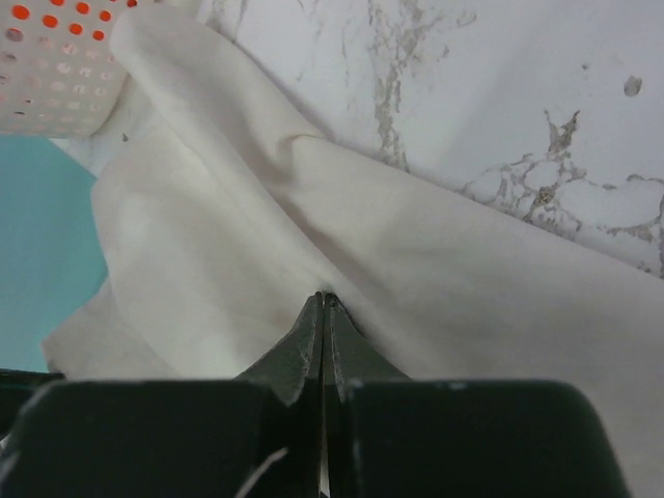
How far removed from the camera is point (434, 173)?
0.456 feet

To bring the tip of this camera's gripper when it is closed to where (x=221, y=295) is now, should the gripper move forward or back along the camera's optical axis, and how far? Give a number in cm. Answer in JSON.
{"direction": "forward", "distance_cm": 2.1}

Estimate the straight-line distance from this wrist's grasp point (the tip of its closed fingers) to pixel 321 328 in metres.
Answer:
0.04

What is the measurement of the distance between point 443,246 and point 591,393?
0.188 ft

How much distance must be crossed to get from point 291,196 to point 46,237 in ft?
0.93

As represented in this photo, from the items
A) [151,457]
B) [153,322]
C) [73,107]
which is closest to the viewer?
[151,457]

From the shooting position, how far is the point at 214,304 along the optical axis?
0.17m

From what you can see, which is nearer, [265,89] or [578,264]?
[578,264]

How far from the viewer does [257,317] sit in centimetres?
16.3

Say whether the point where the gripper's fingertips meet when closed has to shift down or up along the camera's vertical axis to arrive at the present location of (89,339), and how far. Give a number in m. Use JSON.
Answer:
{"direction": "down", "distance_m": 0.037}

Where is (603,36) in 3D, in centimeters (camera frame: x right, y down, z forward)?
(7.5, -5.9, 11.1)

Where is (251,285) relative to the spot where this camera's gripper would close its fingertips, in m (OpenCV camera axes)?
(-0.031, -0.006, 0.021)

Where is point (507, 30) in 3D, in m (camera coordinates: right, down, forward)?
(0.056, -0.069, 0.125)

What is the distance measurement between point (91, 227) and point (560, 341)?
0.30m

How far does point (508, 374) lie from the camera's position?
122 millimetres

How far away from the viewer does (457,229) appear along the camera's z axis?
0.13 meters

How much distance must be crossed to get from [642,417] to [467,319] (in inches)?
1.94

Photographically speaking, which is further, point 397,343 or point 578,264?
point 397,343

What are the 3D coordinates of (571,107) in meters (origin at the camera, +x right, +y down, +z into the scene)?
(0.069, -0.041, 0.115)

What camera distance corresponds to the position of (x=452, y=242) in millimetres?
130

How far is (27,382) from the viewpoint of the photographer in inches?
9.53

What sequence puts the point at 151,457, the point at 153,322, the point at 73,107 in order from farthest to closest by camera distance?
1. the point at 73,107
2. the point at 153,322
3. the point at 151,457

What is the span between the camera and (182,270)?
0.589ft

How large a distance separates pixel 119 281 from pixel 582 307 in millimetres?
194

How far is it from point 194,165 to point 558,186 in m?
0.16

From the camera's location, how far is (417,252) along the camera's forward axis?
13.7cm

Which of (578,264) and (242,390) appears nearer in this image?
(242,390)
